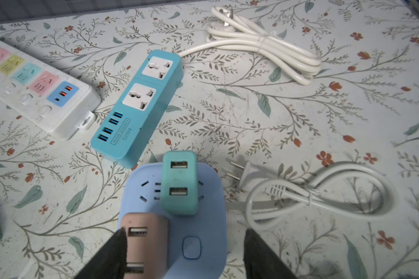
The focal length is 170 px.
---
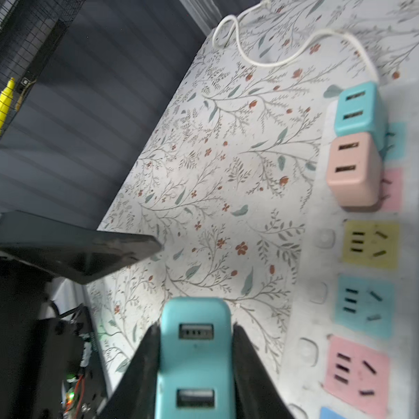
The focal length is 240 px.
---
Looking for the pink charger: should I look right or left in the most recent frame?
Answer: Right.
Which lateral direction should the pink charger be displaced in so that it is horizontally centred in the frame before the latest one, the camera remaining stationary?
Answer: Right.
